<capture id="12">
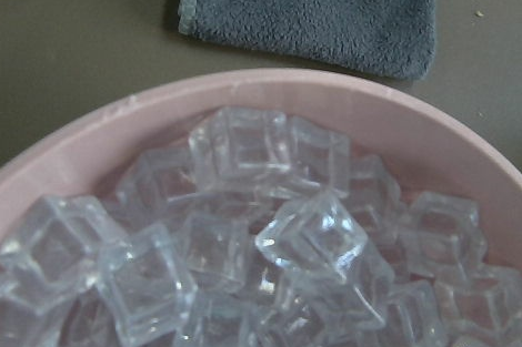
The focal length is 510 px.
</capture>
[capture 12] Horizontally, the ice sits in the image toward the left.
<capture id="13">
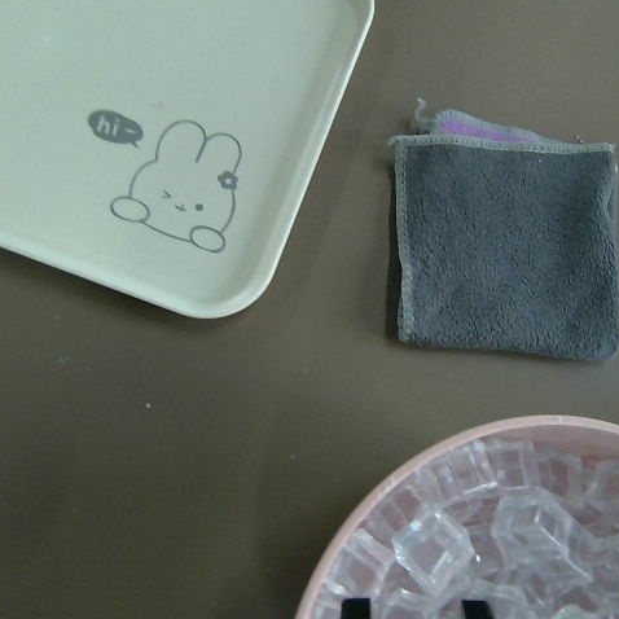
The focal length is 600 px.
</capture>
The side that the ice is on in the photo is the right.
